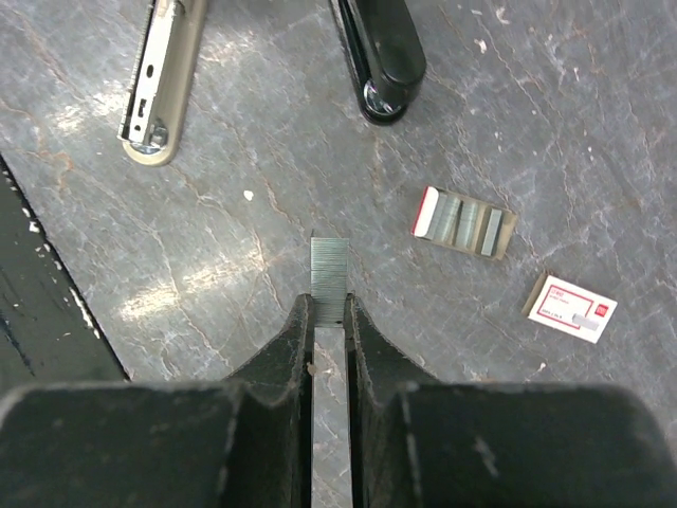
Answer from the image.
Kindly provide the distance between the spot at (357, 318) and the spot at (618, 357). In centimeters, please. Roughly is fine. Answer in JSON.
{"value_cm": 35}
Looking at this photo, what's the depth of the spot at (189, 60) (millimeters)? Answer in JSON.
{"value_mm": 282}
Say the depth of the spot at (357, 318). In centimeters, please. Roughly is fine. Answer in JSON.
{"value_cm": 12}
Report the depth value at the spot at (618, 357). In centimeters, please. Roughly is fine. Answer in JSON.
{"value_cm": 36}
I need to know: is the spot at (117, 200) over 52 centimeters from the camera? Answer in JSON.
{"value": false}
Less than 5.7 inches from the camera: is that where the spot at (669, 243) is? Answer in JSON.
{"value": false}
